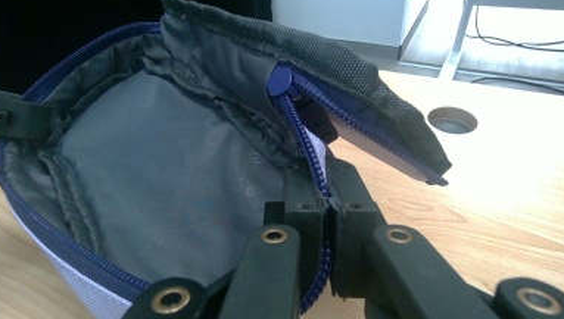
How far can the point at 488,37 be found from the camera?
1667 mm

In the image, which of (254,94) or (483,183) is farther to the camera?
(483,183)

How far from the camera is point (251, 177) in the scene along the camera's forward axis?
0.572ft

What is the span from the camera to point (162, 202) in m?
0.180

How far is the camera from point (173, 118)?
0.681 ft

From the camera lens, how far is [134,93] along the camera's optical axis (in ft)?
0.739

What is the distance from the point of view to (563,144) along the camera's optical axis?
0.295 metres

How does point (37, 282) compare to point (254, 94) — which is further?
point (37, 282)

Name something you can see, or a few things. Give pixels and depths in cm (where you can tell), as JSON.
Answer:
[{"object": "round blue slider", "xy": [279, 81], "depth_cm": 12.4}, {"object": "blue zipper", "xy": [302, 141]}, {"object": "pouch", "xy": [161, 172], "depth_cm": 19.1}]

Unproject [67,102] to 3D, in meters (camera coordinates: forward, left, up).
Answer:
(0.221, 0.147, 0.039)

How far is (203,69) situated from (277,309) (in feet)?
0.566

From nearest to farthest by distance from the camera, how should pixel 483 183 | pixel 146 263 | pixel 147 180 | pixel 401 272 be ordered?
pixel 401 272 < pixel 146 263 < pixel 147 180 < pixel 483 183

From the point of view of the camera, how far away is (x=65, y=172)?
201mm

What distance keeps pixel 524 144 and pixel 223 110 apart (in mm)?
289

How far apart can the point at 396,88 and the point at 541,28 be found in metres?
1.858

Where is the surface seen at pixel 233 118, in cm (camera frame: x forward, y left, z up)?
(19.3, 2.9, 2.5)

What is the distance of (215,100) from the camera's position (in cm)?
20.3

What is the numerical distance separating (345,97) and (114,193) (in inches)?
5.86
